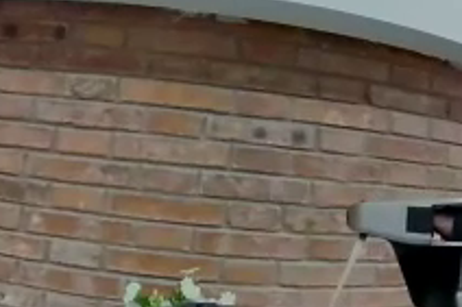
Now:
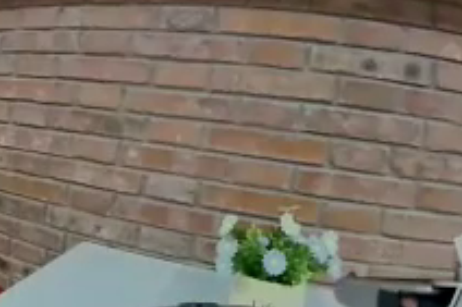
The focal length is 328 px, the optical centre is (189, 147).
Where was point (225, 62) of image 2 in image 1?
[126, 130]
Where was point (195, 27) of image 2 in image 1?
[97, 95]
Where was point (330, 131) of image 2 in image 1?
[225, 194]
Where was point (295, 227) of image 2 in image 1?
[195, 289]
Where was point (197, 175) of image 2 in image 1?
[100, 240]
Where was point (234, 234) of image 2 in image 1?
[137, 300]
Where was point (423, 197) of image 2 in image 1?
[314, 248]
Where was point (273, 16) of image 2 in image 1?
[171, 87]
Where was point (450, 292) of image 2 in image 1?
moved
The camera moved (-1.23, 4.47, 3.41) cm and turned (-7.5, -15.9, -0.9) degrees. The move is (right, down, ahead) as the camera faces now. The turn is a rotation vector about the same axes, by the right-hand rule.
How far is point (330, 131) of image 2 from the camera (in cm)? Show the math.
Match in image 1: (225, 194)
Lens distortion: too large to triangulate
Depth by eye: about 58.7 cm
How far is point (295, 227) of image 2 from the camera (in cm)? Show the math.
Match in image 1: (195, 289)
Lens distortion: too large to triangulate
Depth by eye: about 47.7 cm
